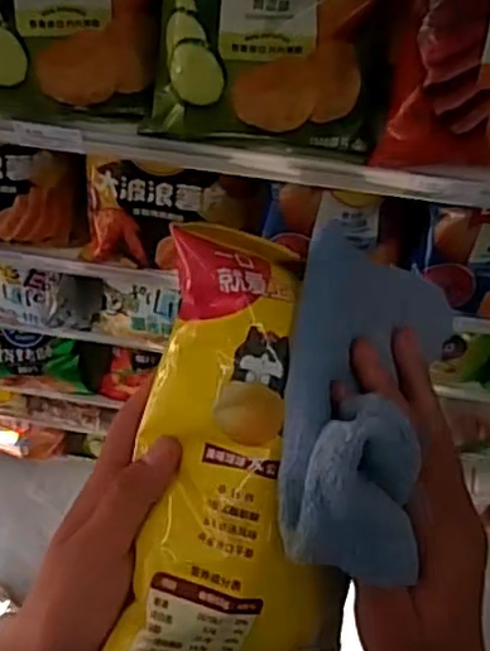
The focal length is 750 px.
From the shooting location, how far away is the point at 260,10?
1.541 feet

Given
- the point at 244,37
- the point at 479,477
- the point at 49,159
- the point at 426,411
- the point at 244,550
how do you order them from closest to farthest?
the point at 244,550, the point at 426,411, the point at 244,37, the point at 49,159, the point at 479,477

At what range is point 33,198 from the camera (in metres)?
0.69

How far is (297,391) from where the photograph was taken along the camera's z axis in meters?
0.34

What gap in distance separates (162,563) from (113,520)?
1.19 inches

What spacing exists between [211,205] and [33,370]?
0.47m

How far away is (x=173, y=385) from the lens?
359mm

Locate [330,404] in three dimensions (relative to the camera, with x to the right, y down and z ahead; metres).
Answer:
(0.037, 0.035, 0.341)

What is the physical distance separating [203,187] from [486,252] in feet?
0.84

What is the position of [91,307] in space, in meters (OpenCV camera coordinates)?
(-0.194, -0.023, 0.936)

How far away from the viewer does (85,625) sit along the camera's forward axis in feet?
1.14

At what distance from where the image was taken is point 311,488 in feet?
0.99

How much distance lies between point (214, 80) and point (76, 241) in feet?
0.98

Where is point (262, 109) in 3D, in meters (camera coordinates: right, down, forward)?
(0.011, -0.145, 0.507)

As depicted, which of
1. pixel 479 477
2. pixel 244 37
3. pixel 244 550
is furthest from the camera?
pixel 479 477

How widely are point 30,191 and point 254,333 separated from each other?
0.42m

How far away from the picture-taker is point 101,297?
919 millimetres

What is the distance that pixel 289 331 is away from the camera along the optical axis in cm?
34.6

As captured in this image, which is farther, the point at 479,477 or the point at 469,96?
the point at 479,477

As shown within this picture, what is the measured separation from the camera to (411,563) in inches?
13.09

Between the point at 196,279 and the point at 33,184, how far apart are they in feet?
1.29

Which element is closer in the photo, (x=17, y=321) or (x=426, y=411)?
(x=426, y=411)

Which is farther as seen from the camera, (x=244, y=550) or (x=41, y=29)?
(x=41, y=29)
